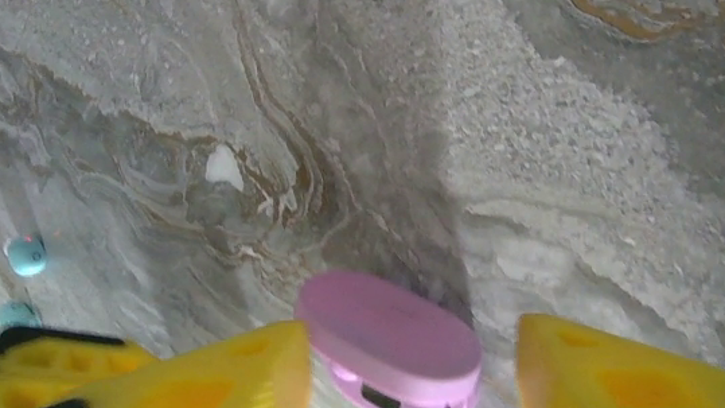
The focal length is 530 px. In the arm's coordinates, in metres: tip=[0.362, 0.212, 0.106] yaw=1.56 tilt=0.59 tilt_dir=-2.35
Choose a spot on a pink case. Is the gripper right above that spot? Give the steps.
Pink case: pixel (401, 357)
Where the gripper would land: (528, 239)
Error right in the image ≈ -0.023 m
Error up in the image ≈ -0.022 m
Image right, in the arm's axes = (cos(yaw), sin(yaw)) = (cos(1.56), sin(1.56)) = (0.011, 1.000)
Image up, in the arm's axes = (-sin(yaw), cos(yaw)) = (-1.000, 0.011)
Move = error right * image right + error up * image up = -0.023 * (0.011, 1.000) + (-0.022) * (-1.000, 0.011) = (0.022, -0.023) m
New position = tip + move = (0.362, 0.212) + (0.022, -0.023) = (0.384, 0.189) m
Length of the move = sqrt(0.022^2 + (-0.023)^2) = 0.032 m
Lined up (within 0.02 m)? 0.032 >= 0.02, so no
